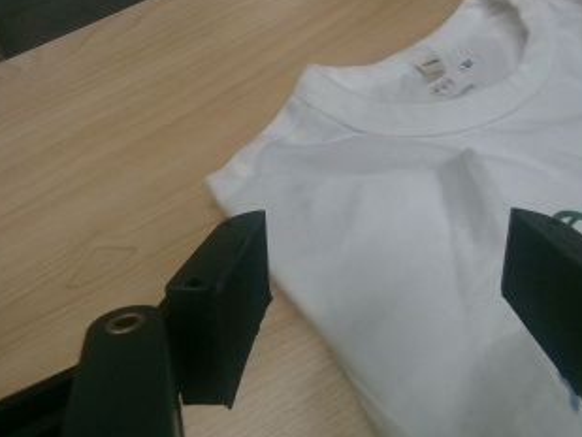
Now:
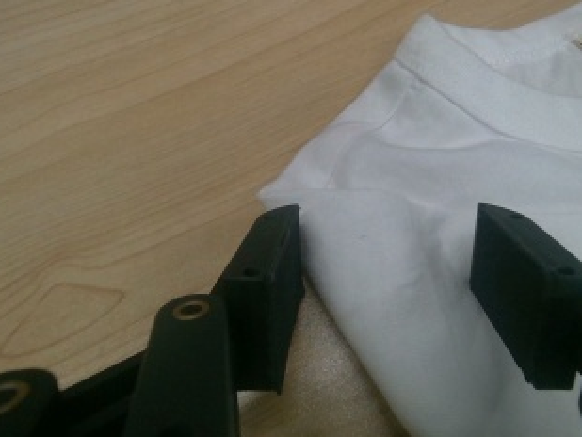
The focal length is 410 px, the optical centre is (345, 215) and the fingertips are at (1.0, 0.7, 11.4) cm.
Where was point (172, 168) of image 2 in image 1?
[160, 176]
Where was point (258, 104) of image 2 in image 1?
[212, 131]
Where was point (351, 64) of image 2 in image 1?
[271, 99]
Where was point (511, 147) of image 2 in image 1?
[363, 139]
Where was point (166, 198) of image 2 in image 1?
[157, 193]
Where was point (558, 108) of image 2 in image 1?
[393, 111]
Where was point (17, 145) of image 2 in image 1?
[67, 174]
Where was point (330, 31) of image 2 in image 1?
[255, 79]
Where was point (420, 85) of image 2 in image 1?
[308, 108]
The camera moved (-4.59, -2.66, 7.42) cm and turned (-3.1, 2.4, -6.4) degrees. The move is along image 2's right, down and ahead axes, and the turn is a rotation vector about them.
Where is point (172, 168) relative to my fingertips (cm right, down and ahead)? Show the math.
In image 1: (160, 176)
Lens distortion: small
With the camera's turn undone = (160, 176) rotated by (3.1, -2.4, 6.4) degrees = (144, 131)
Disparity in y = 131 − 168 = -37 px
Pixels from centre = 131 − 215 = -84 px
Depth = (focal length × move down − pixels from centre × move ahead) / disparity = (410 × (-2.66) − (-84) × 7.42) / (-37) = (-1090.6 − (-623.28)) / (-37) = -467.32 / (-37) = 12.6 cm
Right of the camera = (x − centre x) × depth / focal length = (172 − 345) × 12.6 / 410 = -5.3 cm
Down from the camera = (y − centre y) × depth / focal length = (168 − 215) × 12.6 / 410 = -1.4 cm
From the fingertips = (right, down, depth) − fingertips = (-5.3, -1.4, 12.6) − (1.0, 0.7, 11.4) = (-6.3, -2.1, 1.2) cm
Between the fingers? no
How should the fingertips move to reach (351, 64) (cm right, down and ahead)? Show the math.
In image 1: (271, 99)
Lens distortion: small
With the camera's turn undone = (271, 99) rotated by (3.1, -2.4, 6.4) degrees = (267, 65)
Disparity in x = 267 − 351 = -84 px
Pixels from centre = 267 − 345 = -78 px
Depth = (focal length × move right − pixels from centre × move ahead) / disparity = (410 × (-4.59) − (-78) × 7.42) / (-84) = (-1881.9 − (-578.76)) / (-84) = -1303.14 / (-84) = 15.5 cm
Right of the camera = (x − centre x) × depth / focal length = (351 − 345) × 15.5 / 410 = 0.2 cm
Down from the camera = (y − centre y) × depth / focal length = (64 − 215) × 15.5 / 410 = -5.7 cm
From the fingertips = (right, down, depth) − fingertips = (0.2, -5.7, 15.5) − (1.0, 0.7, 11.4) = (-0.8, -6.4, 4.1) cm
Between the fingers? no
